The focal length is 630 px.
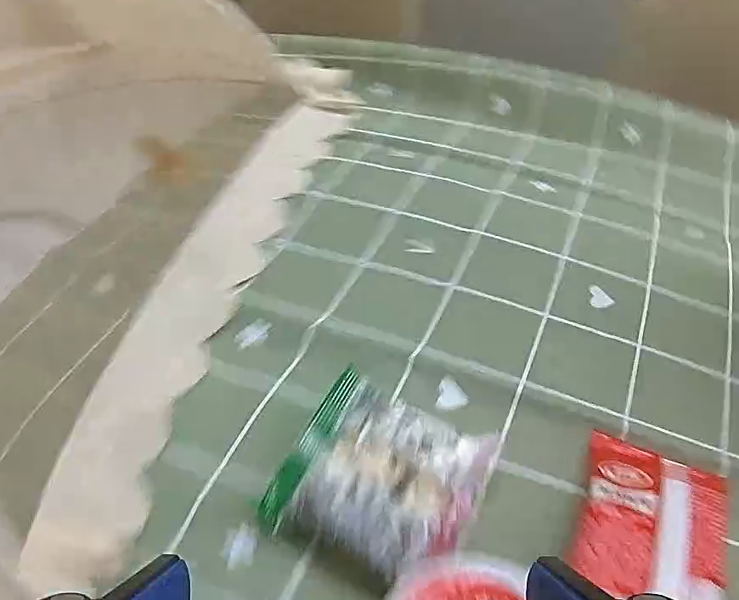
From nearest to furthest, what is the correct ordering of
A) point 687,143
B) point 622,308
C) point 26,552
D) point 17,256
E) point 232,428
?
point 26,552
point 232,428
point 622,308
point 17,256
point 687,143

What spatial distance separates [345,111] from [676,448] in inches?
13.61

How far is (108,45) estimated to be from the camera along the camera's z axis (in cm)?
36.4

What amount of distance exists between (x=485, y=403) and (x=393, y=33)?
0.752 meters

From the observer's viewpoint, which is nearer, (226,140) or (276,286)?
(276,286)

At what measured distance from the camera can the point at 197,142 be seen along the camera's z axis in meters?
0.422

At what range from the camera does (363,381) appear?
0.273m

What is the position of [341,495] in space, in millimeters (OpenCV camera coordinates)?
(-10, 70, 221)

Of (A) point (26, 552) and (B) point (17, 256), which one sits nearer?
(A) point (26, 552)

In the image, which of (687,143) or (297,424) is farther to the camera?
(687,143)

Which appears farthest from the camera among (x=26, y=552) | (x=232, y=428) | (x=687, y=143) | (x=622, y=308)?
(x=687, y=143)

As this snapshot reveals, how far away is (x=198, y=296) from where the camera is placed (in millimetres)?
318

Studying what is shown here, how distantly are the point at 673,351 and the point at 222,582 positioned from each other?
0.770 ft

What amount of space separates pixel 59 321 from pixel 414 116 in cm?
29.5

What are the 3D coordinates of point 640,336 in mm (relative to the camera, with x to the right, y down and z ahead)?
(136, 14, 298)

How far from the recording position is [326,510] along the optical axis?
8.64 inches

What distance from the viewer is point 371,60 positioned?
499 mm

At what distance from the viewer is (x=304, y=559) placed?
0.215m

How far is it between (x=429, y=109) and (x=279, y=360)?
0.897 feet

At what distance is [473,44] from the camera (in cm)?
117.6

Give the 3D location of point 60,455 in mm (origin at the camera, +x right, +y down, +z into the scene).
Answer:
(-130, 61, 238)

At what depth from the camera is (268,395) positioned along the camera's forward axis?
27.4 centimetres

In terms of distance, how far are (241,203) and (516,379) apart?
0.643ft
